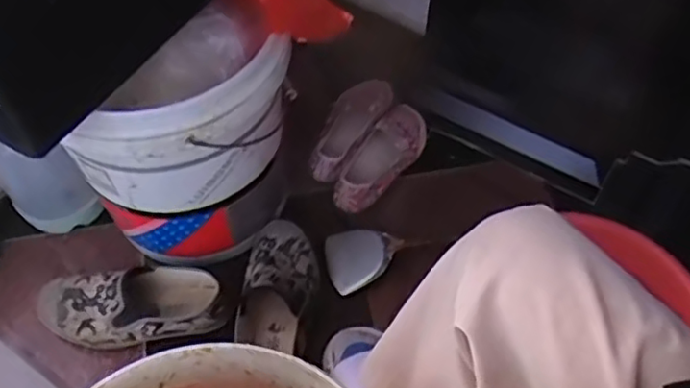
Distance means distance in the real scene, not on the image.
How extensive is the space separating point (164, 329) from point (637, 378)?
2.010 feet

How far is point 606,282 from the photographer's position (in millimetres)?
405

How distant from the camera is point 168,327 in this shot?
2.727 ft

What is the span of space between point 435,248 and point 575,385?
1.671 feet

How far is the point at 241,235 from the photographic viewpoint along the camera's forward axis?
2.866ft

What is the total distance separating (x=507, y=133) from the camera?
3.274 ft

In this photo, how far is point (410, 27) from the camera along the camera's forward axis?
3.848 feet

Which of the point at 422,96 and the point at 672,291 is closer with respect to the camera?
the point at 672,291

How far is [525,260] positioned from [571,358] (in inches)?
2.67

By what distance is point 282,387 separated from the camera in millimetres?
586

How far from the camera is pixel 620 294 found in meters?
0.402

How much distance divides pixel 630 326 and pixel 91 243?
0.804 m

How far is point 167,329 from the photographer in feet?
2.731

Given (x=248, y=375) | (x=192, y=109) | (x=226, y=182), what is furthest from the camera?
(x=226, y=182)

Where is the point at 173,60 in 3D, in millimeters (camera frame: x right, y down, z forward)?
(-183, -142, 678)

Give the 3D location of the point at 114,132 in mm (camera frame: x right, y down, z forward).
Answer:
(-225, -61, 622)

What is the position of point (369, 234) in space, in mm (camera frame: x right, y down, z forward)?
(35, 59, 915)

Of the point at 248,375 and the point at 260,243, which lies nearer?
the point at 248,375

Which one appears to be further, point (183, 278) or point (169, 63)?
point (183, 278)

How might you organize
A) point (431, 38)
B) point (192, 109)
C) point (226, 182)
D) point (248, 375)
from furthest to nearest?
point (431, 38), point (226, 182), point (192, 109), point (248, 375)

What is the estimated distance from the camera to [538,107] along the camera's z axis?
103.8 cm

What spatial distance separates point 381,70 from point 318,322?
1.430 ft

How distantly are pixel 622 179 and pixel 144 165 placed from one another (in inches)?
28.16
